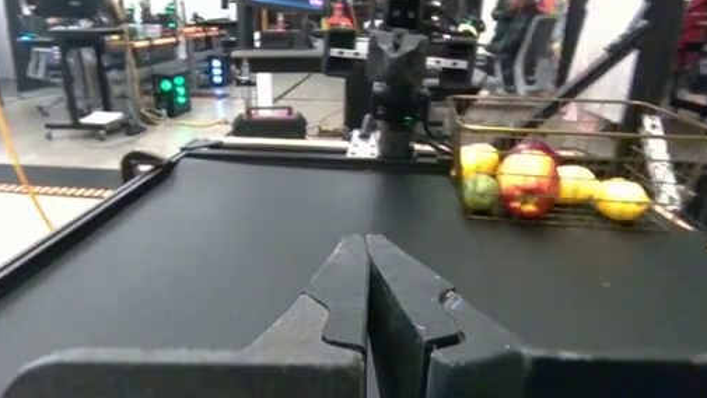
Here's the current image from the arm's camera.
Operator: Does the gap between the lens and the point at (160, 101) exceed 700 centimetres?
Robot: No.
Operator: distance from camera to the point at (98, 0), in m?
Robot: ~3.558 metres.
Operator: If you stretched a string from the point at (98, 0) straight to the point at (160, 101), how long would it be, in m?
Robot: ~1.111 metres.
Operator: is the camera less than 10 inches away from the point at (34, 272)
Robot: No.
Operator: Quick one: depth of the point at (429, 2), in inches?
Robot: ~21.8 inches.
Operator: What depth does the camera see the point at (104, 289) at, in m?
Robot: ~0.387 metres.
